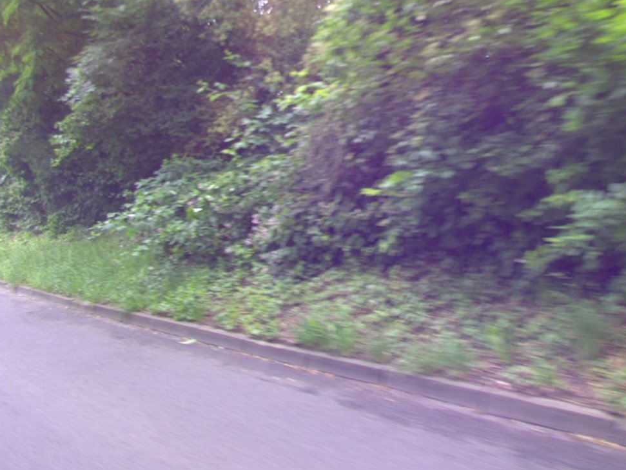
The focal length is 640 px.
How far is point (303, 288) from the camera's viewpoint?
790 centimetres

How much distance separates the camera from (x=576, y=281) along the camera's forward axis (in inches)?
219

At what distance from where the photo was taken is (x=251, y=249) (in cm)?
925

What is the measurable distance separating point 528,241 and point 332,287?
2.53 metres

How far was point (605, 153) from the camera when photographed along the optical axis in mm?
5680

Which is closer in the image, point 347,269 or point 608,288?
point 608,288

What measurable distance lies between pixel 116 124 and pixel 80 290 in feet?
15.8

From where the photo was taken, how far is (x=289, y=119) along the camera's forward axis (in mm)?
10066

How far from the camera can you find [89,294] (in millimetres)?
10334

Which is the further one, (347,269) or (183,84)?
(183,84)

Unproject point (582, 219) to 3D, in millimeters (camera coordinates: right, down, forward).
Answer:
(2387, -124, 5434)

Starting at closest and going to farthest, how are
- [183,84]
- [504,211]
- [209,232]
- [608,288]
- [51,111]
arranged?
[608,288]
[504,211]
[209,232]
[183,84]
[51,111]

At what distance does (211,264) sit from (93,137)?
4706 millimetres

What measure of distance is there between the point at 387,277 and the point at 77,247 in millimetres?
9296

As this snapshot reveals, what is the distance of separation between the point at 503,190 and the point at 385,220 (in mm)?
1217

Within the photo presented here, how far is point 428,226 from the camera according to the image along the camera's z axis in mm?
6645

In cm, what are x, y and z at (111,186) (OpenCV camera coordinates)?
(-456, -112, 1568)

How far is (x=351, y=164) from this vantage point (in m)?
7.66

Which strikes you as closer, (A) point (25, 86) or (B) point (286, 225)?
(B) point (286, 225)

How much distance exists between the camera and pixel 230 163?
11.6 meters

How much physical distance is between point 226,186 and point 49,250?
6.45 metres

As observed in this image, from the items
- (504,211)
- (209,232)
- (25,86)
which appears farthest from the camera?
(25,86)

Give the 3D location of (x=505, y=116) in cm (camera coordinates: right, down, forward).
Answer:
(235, -141, 757)
